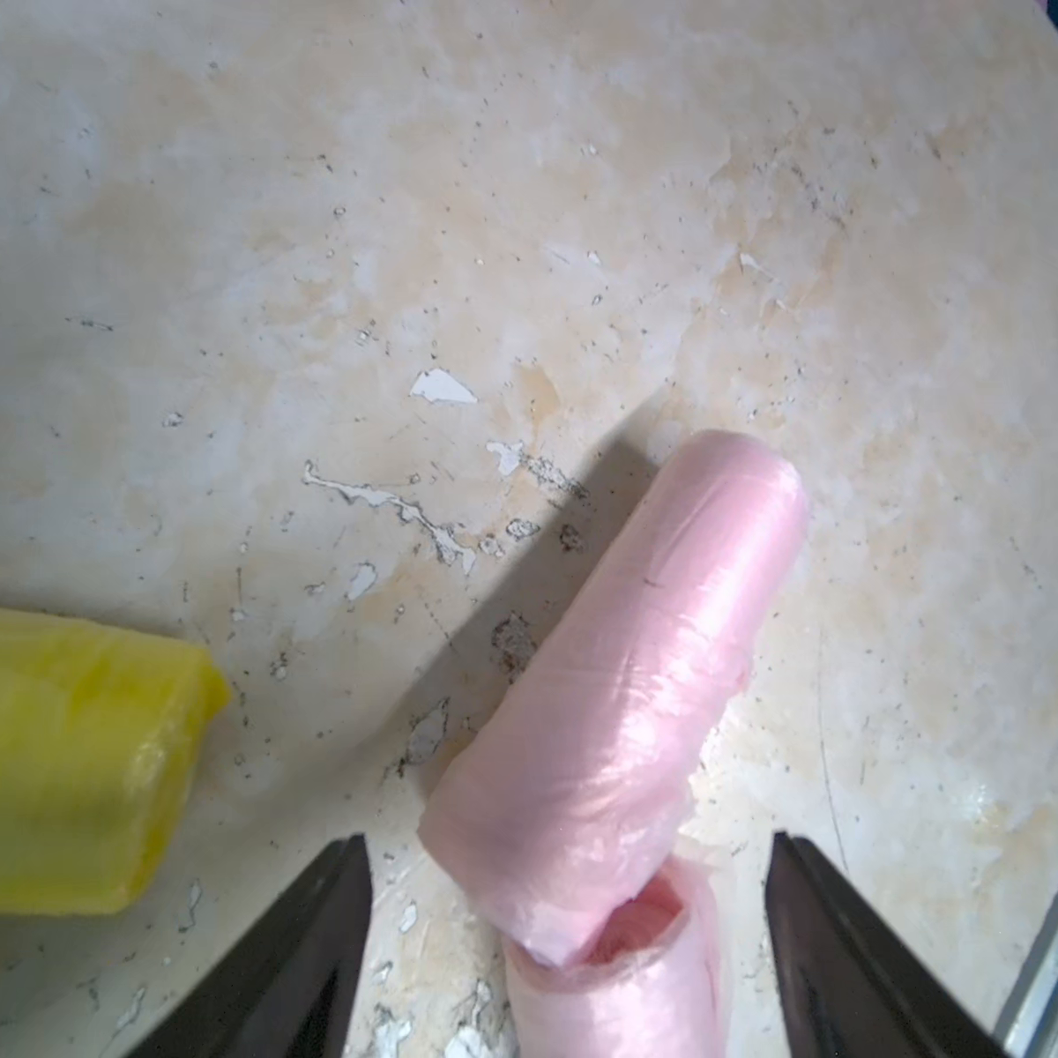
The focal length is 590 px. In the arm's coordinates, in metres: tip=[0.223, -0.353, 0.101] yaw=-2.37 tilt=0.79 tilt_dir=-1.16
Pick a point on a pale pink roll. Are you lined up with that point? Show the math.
Pale pink roll: pixel (558, 809)
Going straight down, the gripper lands at: (518, 820)
Offset right in the image ~ 0.009 m
Offset up in the image ~ 0.002 m
Image right, in the arm's axes = (cos(yaw), sin(yaw)) = (cos(-2.37), sin(-2.37)) = (-0.717, -0.697)
Image up, in the arm's axes = (-sin(yaw), cos(yaw)) = (0.697, -0.717)
Move = offset right * image right + offset up * image up = 0.009 * (-0.717, -0.697) + 0.002 * (0.697, -0.717) = (-0.005, -0.008) m
Goal = tip + move = (0.223, -0.353) + (-0.005, -0.008) = (0.218, -0.361) m
Distance to move = sqrt((-0.005)**2 + (-0.008)**2) = 0.009 m
Lined up (within 0.02 m)? 0.009 < 0.02, so yes
